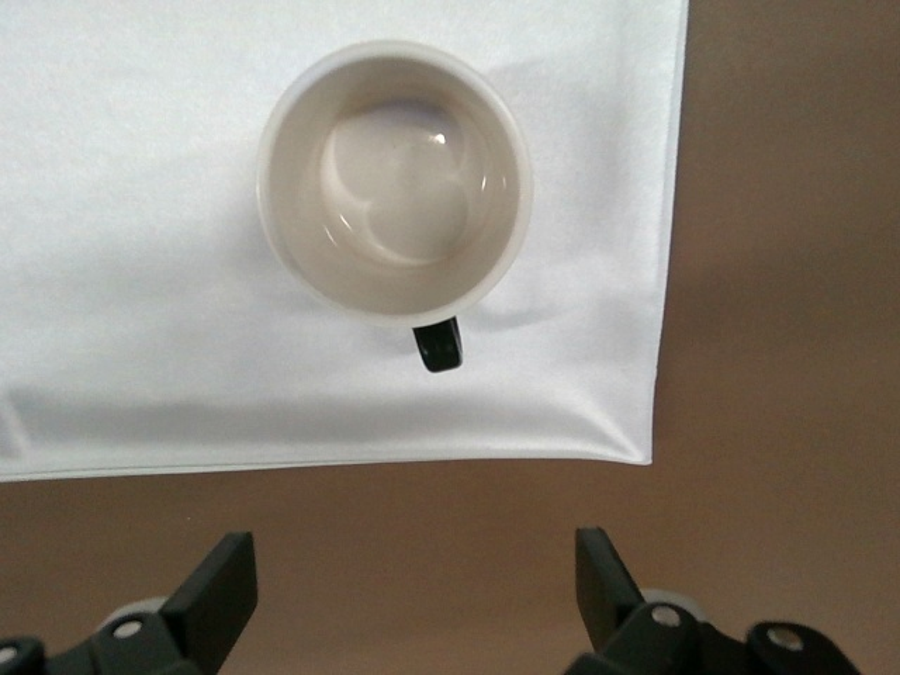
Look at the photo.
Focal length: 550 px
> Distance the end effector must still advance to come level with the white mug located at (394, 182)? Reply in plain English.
The axial distance from the jaws to the white mug located at (394, 182) is 0.114 m.
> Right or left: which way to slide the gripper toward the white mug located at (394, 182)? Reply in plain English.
Compared with the jaws, the white mug located at (394, 182) is off to the left.
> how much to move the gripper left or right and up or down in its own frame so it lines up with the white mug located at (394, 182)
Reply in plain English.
The sideways and vertical offset from the gripper's axis to the white mug located at (394, 182) is 0.016 m left and 0.123 m up.
